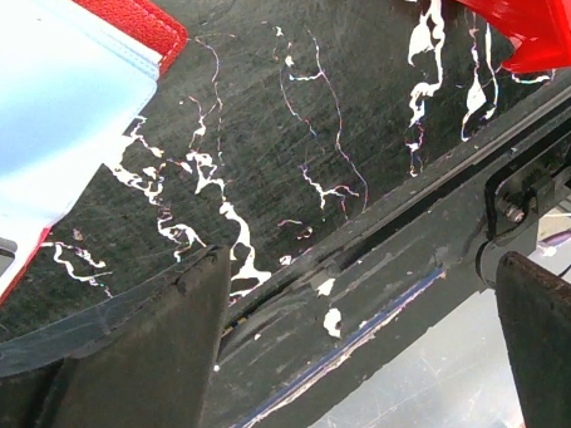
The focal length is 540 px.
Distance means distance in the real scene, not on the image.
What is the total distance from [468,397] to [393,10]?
1.415 ft

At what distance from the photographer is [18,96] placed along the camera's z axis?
6.69 inches

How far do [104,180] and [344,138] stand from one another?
10.7 cm

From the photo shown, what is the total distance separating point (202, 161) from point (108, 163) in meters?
0.035

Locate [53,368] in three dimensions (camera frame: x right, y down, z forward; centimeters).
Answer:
(-2.9, 2.0, 7.6)

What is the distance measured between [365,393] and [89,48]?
32.2cm

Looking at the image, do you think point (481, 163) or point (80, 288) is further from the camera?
point (481, 163)

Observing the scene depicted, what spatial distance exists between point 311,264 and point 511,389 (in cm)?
41.5

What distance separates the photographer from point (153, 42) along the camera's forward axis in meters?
0.184

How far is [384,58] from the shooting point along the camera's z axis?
0.240 meters

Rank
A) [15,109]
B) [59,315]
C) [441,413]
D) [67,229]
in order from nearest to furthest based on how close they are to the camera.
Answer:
1. [15,109]
2. [67,229]
3. [59,315]
4. [441,413]

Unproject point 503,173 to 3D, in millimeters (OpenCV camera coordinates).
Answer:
(143, -26, 339)

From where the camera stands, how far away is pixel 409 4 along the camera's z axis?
0.230m

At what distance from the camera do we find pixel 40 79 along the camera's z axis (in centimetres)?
17.0

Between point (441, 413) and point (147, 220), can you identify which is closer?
point (147, 220)

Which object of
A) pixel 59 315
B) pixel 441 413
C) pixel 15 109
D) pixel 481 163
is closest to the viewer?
pixel 15 109

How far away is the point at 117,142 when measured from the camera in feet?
0.667

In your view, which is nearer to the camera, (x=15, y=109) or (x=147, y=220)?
(x=15, y=109)

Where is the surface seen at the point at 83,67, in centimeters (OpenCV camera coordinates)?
(-6.0, -4.5, 17.3)

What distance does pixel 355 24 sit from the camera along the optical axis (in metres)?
0.223

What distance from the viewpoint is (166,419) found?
11.1cm

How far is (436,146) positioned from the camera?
293mm
